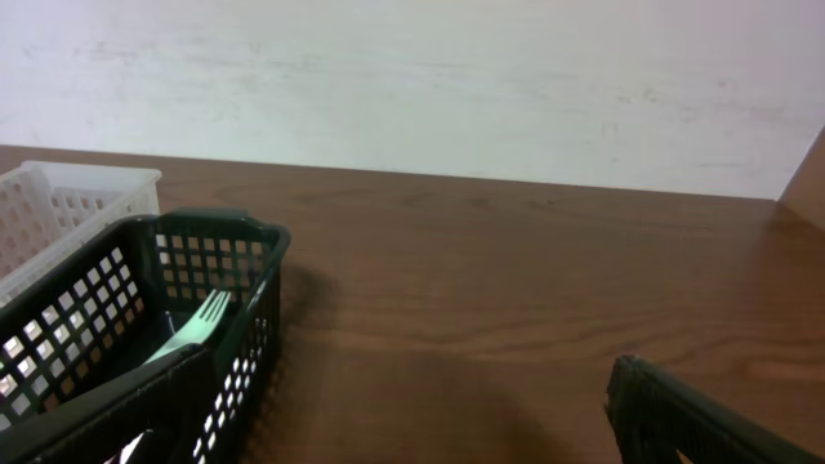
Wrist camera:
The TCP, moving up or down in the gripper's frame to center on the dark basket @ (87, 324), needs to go 9 centimetres down.
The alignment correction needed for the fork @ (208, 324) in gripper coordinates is 15 centimetres left and 12 centimetres down.
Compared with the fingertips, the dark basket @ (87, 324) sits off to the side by 21 centimetres left.
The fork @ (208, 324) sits 31 centimetres from the camera.
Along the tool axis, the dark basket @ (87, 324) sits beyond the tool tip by 14 centimetres.
